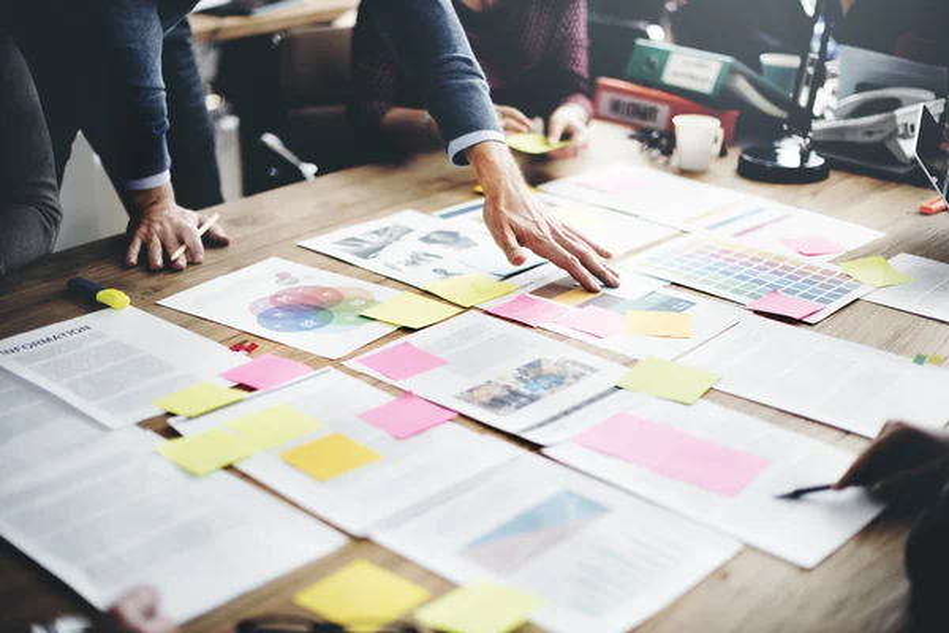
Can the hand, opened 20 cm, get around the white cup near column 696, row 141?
yes
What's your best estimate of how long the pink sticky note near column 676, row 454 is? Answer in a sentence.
In real life, the pink sticky note near column 676, row 454 is about 17 cm long.
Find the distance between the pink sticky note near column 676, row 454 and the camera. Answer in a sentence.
From the lens, the pink sticky note near column 676, row 454 is about 150 cm away.
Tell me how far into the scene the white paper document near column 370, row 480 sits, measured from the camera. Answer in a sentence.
The distance between the lens and the white paper document near column 370, row 480 is 146 cm.
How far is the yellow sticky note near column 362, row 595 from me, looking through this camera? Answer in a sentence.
The distance between the lens and the yellow sticky note near column 362, row 595 is 131 cm.
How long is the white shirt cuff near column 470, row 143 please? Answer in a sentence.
The true length of the white shirt cuff near column 470, row 143, not its pixel size, is 7 cm.
